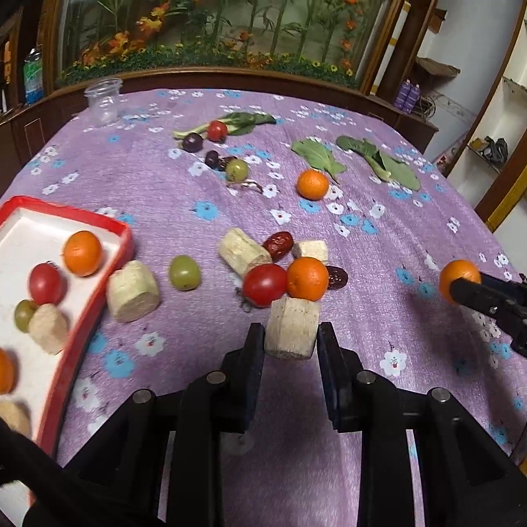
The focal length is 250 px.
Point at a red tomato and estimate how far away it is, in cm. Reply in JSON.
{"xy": [265, 282], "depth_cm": 16.5}
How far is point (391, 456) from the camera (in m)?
0.043
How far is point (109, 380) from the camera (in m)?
0.115
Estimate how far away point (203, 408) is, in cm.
6.2
